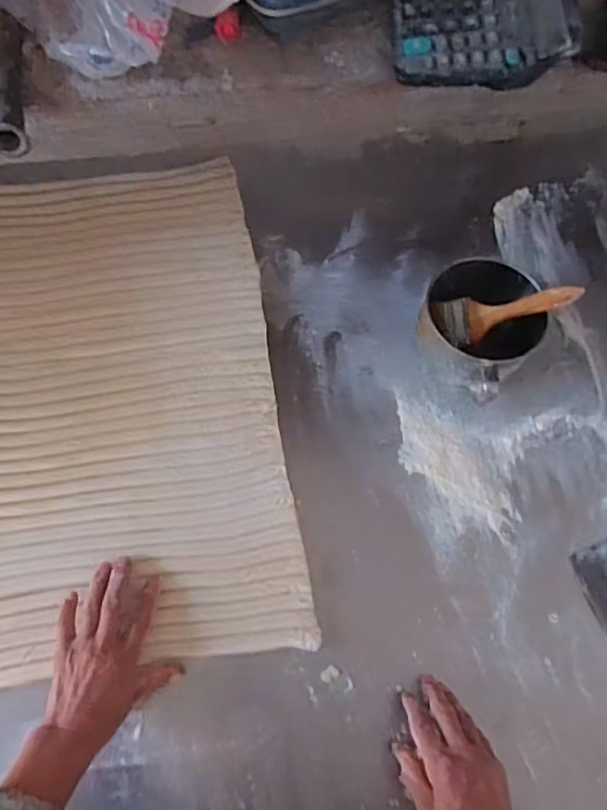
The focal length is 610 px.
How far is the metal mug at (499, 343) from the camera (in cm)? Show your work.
Edges: (480, 257), (480, 403)
Physical size ≈ 18.5 cm
Size in the image = 403 − 257 = 146 px
Depth = focal length × physical size ÷ size in the image = 610 × 18.5 ÷ 146 = 77.3 cm
